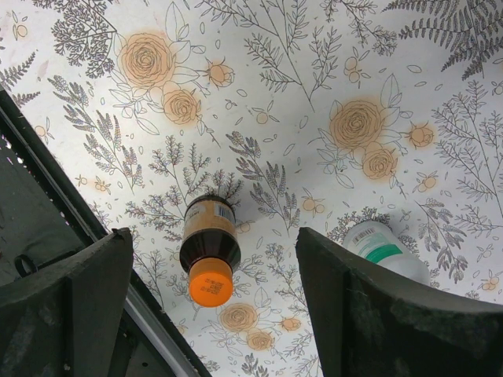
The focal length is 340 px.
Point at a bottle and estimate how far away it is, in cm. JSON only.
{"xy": [371, 241], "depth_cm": 28.4}
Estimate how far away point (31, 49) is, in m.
0.25
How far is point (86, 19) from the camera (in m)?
0.24
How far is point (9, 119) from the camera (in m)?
0.27
